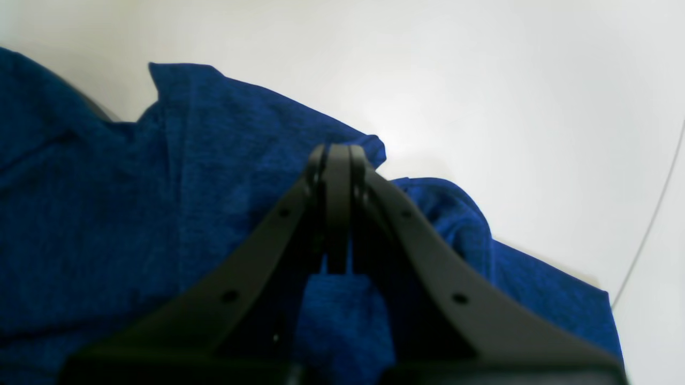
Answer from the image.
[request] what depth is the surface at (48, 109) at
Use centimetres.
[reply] About 12.2 cm
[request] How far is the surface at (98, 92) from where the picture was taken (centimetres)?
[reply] About 13.6 cm
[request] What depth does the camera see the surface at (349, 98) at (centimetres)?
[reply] About 13.7 cm
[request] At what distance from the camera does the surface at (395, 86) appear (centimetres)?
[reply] About 13.7 cm
